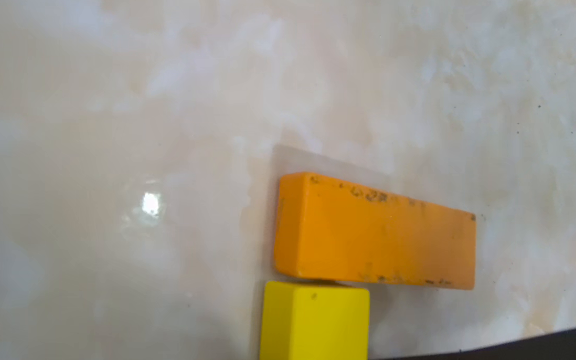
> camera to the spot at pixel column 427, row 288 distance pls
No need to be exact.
6 in.
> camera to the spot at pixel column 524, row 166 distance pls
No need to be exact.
8 in.
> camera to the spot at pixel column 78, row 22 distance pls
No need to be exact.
3 in.
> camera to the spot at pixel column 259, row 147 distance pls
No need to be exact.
4 in.
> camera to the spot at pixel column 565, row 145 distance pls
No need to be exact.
9 in.
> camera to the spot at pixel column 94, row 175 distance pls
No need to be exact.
3 in.
